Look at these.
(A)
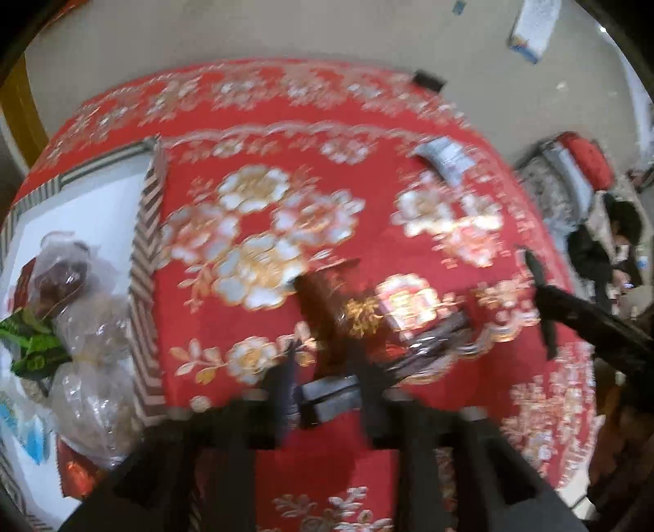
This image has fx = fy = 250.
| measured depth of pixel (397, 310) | 6.7 inches |
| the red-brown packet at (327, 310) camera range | 5.5 inches |
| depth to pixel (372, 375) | 3.7 inches |
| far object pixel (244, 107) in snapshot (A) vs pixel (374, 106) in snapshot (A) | pixel (374, 106) in snapshot (A) |
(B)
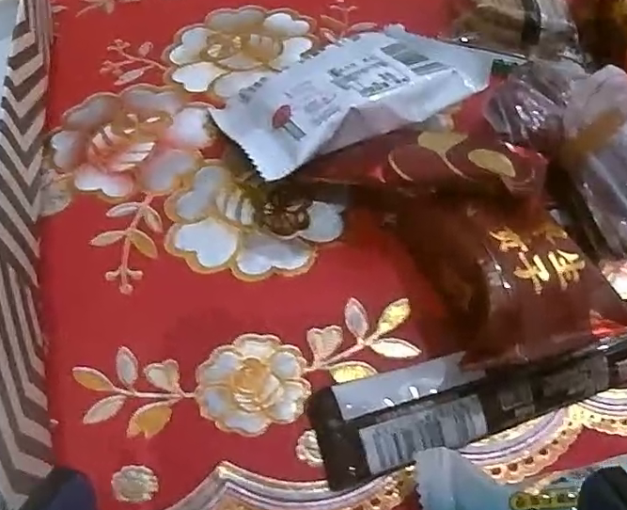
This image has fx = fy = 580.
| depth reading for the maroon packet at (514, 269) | 5.3 inches |
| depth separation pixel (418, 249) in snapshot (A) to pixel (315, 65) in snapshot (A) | 6.1 inches |
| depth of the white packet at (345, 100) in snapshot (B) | 6.4 inches |
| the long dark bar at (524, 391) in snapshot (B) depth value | 5.7 inches |
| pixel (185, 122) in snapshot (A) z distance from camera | 8.6 inches |
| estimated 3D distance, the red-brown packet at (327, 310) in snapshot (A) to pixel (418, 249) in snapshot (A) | 4.2 inches |
